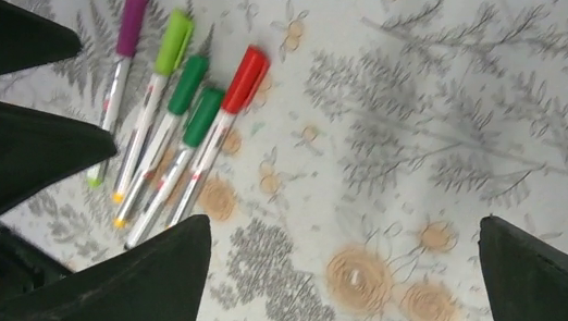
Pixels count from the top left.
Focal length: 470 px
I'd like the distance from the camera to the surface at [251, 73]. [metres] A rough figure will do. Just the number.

0.28

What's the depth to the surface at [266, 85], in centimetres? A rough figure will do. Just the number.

28

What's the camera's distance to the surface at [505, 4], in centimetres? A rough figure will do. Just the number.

21

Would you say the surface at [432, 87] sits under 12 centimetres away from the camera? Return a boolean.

False

